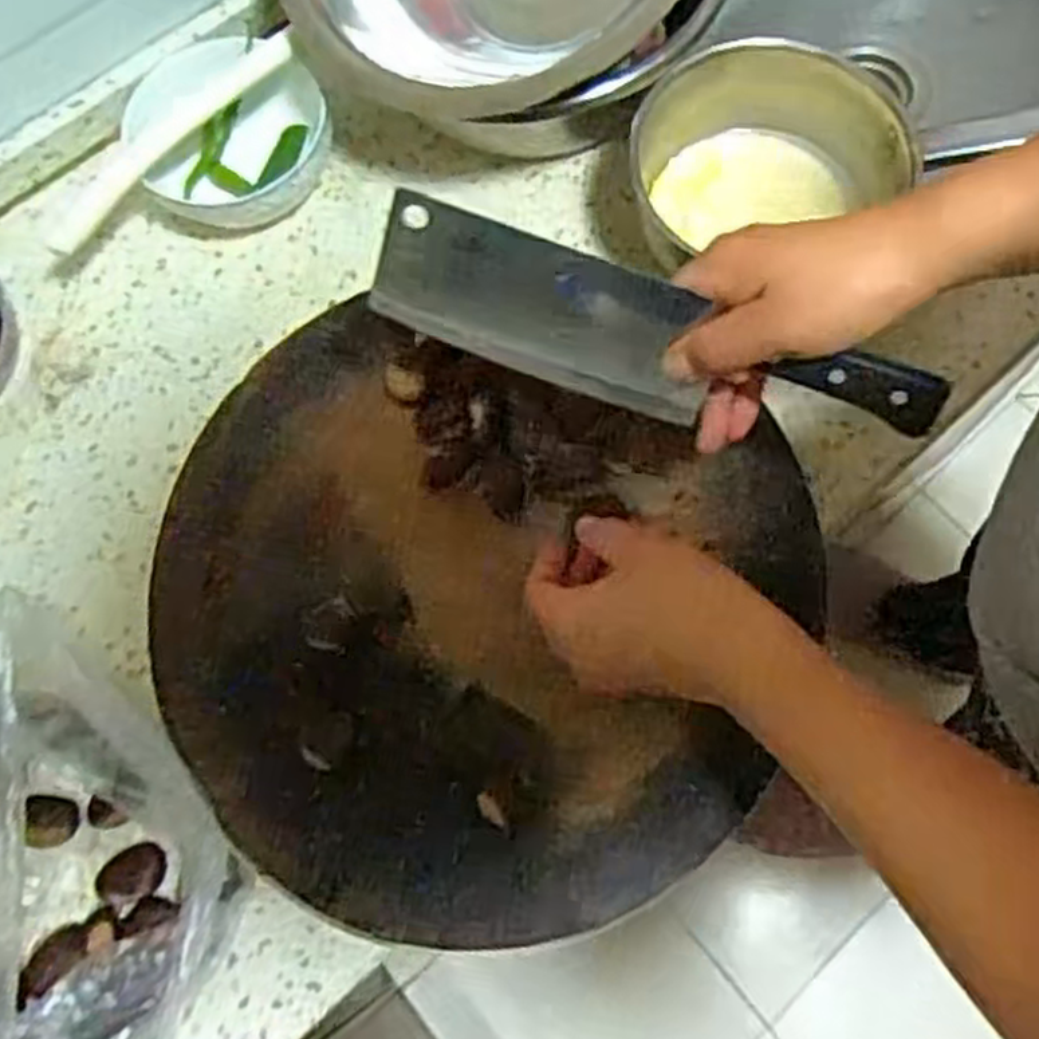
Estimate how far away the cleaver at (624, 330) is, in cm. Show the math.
Endpoints: (383, 238), (931, 432)
Physical size: about 27.6 cm
Size in the image = sqrt((931 - 383)^2 + (432 - 238)^2) = 581 px
Focal length: about 1040 px
Depth = focal length * physical size / size in the image = 1040 * 27.6 / 581 = 49.4 cm
